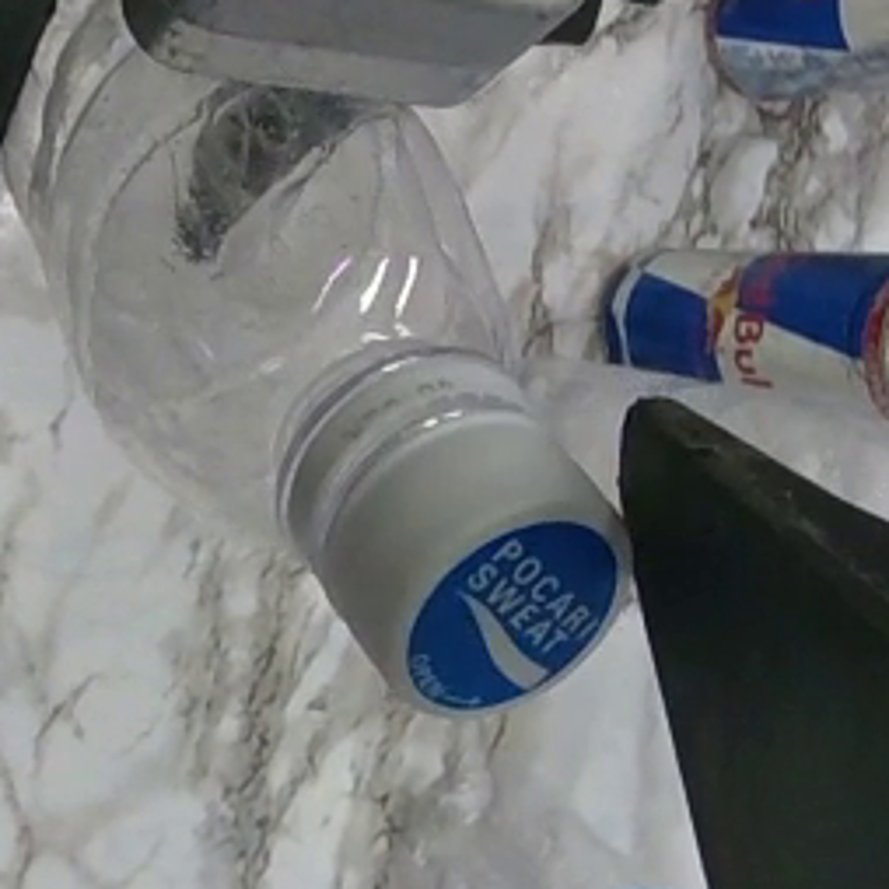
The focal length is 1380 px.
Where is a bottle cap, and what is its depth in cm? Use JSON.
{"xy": [470, 561], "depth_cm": 13.3}
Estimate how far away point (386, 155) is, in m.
0.17
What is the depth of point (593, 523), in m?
0.14
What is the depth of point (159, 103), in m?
0.18
